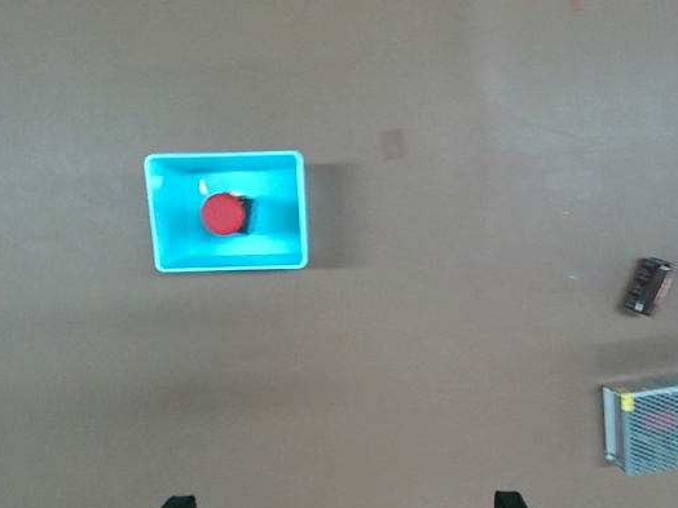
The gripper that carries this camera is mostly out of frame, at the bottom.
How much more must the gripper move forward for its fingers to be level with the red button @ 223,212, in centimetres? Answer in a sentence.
The approach depth from the fingertips to the red button @ 223,212 is about 31.1 cm.

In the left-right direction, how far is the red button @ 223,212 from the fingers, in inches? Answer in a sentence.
Taken left-right from the claw, the red button @ 223,212 is located 5.3 in left.

